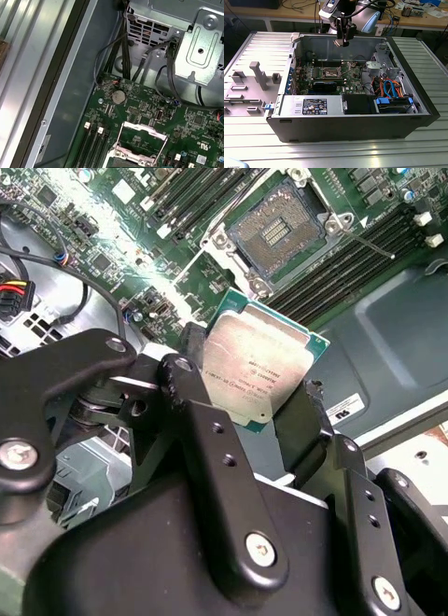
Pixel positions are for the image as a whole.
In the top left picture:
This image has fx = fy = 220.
farther from camera: the point at x=5, y=107 or the cpu cover seen at x=145, y=128?
point at x=5, y=107
I'd like the distance from the camera to the point at x=121, y=148. Report lengths in centimeters. Digits only.
31.0
Say the depth of the point at x=8, y=31. Report lengths in centimeters. Digits only.
39.8
Any idea how far the point at x=138, y=37 is from the cpu cover seen at x=145, y=128 in centimeters? Digits only.
14.0
